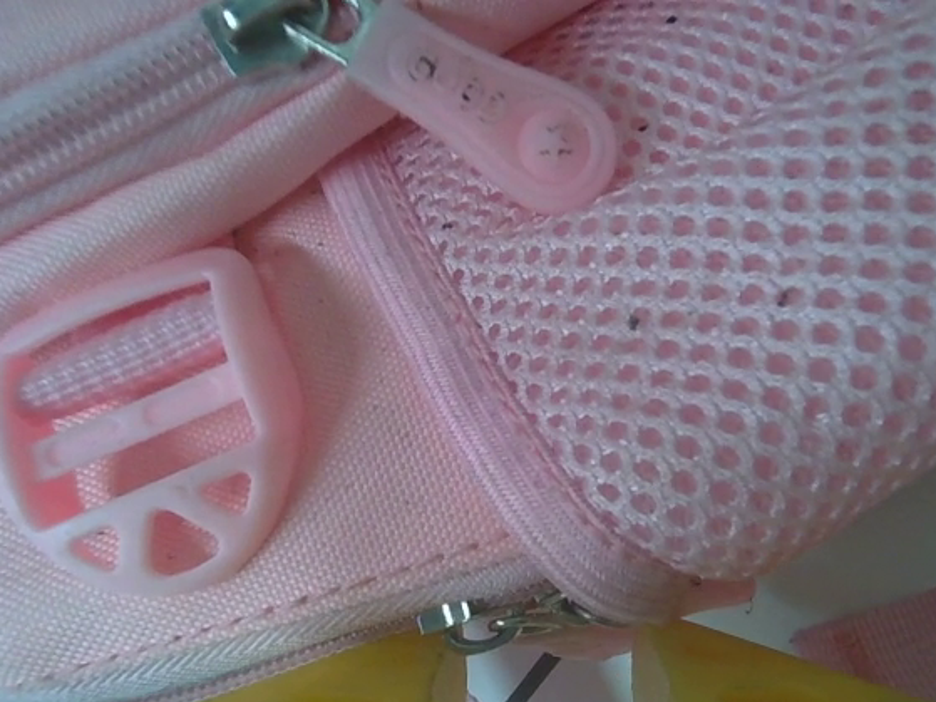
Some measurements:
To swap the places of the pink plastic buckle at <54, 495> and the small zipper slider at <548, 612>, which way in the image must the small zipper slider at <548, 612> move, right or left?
left
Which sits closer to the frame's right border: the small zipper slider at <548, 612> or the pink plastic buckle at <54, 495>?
the small zipper slider
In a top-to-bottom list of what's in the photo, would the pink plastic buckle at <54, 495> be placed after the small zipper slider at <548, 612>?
no
